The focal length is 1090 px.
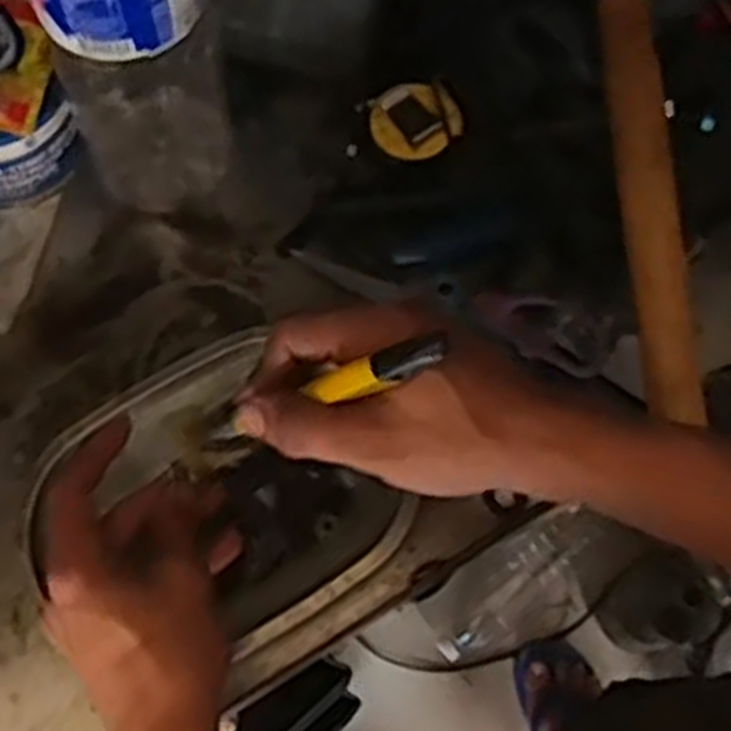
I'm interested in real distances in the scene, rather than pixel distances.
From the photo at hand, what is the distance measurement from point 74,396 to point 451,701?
0.89m

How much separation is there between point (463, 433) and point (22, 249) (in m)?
0.34

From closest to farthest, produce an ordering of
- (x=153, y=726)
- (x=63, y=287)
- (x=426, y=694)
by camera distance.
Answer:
(x=153, y=726)
(x=63, y=287)
(x=426, y=694)

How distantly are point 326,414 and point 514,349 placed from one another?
159 mm

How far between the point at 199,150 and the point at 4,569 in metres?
0.27

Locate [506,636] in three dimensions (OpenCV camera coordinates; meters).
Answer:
(0.175, 0.340, 1.398)

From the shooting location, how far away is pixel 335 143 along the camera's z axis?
67.3cm

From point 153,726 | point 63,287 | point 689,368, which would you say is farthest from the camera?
point 63,287

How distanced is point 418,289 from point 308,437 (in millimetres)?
206

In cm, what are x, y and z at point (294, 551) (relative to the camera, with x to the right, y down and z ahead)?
(-4.0, 10.3, 60.5)

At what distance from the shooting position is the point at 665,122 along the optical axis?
59.0 cm

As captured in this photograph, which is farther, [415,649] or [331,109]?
[415,649]

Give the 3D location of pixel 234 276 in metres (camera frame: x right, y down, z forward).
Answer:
(-0.079, -0.054, 0.651)

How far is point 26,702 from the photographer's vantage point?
1.889 feet

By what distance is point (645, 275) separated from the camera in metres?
0.57

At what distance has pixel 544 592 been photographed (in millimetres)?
1402

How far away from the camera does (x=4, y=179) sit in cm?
61.8

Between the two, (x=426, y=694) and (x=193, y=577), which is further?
(x=426, y=694)

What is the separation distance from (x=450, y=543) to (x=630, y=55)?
11.11 inches

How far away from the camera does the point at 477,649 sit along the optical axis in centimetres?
139.0

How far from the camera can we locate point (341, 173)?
0.66 meters

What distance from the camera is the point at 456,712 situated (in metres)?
1.38
